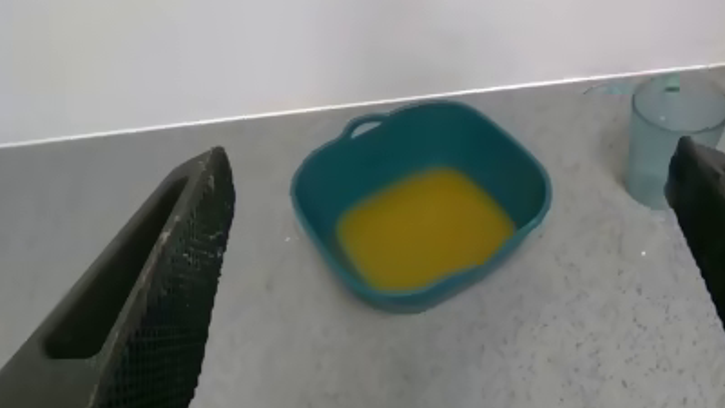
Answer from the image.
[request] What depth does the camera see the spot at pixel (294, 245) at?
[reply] I'd estimate 628 mm.
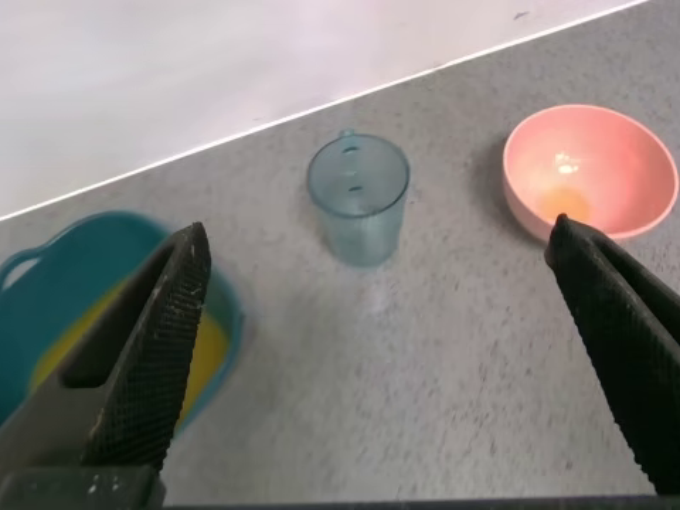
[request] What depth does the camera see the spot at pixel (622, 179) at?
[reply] I'd estimate 432 mm.
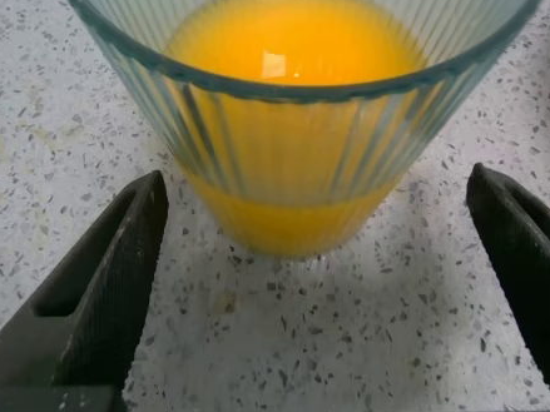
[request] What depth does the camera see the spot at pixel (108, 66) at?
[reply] I'd estimate 191 mm.
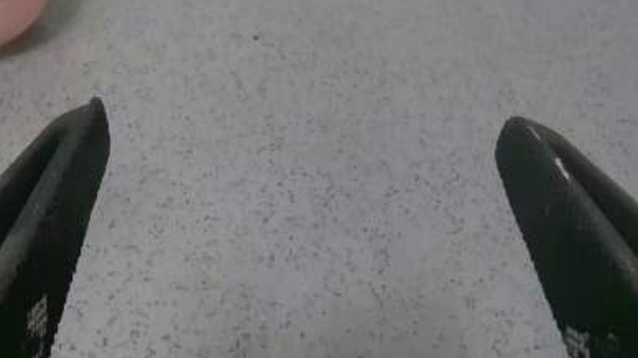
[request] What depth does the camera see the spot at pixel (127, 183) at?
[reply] I'd estimate 334 mm.
